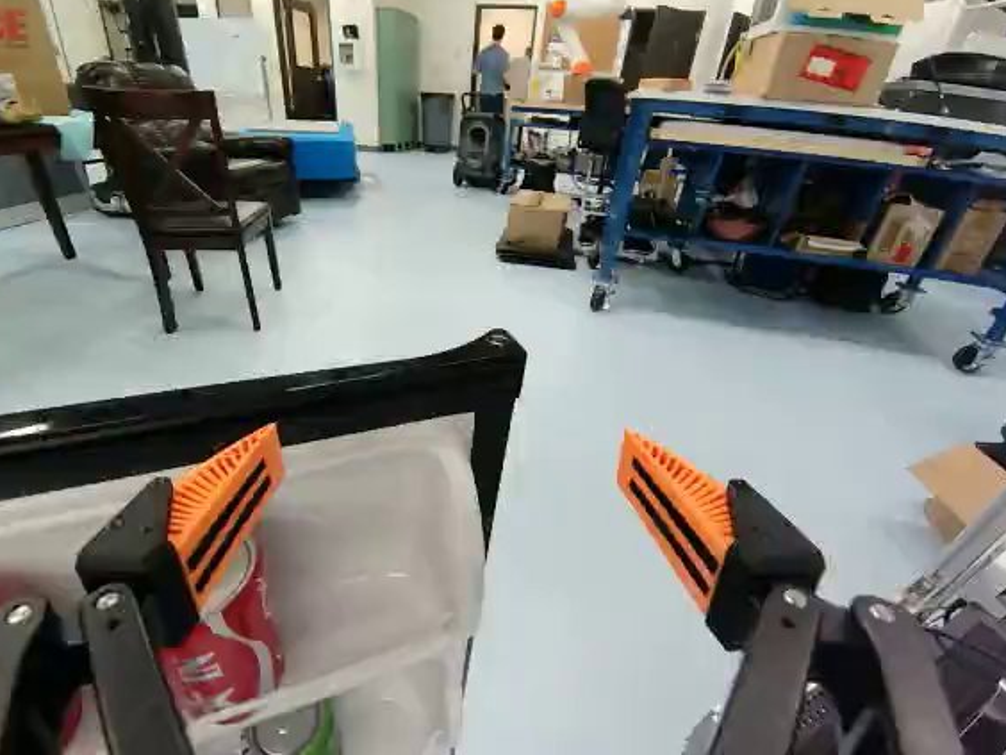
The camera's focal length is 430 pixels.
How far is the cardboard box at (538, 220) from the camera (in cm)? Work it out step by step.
True size ≈ 38.1 cm
Opposite edges: (508, 213), (564, 226)
Size in the image = √((564 − 508)² + (226 − 213)²) = 57 px
Distance from the camera = focal length × true size ÷ size in the image = 430 × 38.1 ÷ 57 = 287.4 cm
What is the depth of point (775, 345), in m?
2.031
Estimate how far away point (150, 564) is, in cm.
10.4
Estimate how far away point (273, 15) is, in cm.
613.7
